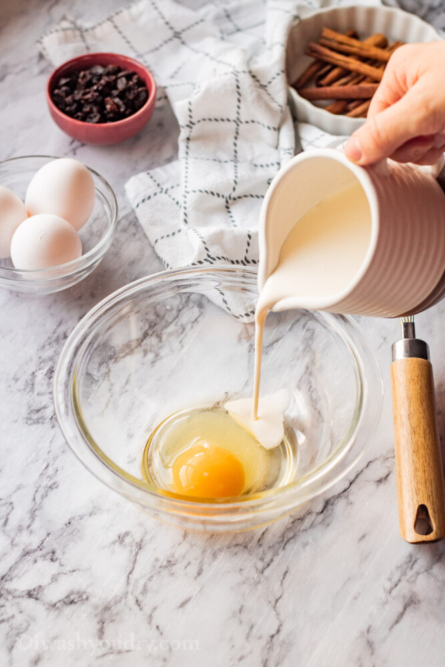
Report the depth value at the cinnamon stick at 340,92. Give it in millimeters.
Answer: 762 millimeters
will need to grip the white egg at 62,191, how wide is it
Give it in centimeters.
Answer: 4.5 centimeters
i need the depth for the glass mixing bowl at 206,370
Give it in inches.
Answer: 26.1 inches
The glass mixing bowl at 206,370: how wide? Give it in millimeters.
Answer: 209 millimeters
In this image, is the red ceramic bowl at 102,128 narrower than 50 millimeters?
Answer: no
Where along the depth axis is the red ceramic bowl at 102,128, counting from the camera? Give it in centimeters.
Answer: 72.9 centimeters
